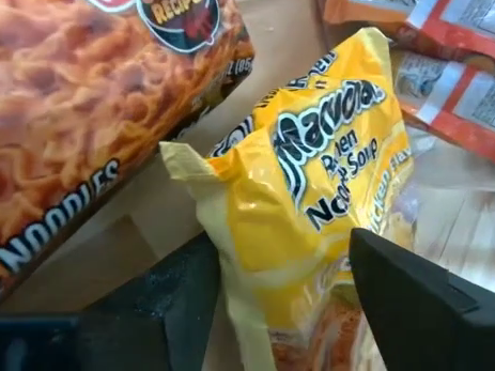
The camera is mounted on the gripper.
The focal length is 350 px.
What's the camera's distance to the loose yellow packet near 322,189? (in centimeters) Round it. Return JSON.
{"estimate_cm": 10}
Across and up/down, how far is the loose yellow packet near 322,189 from where the TCP is pointing? (in centimeters) Round it. Return JSON. Count right and down as positive.
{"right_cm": 1, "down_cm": -2}
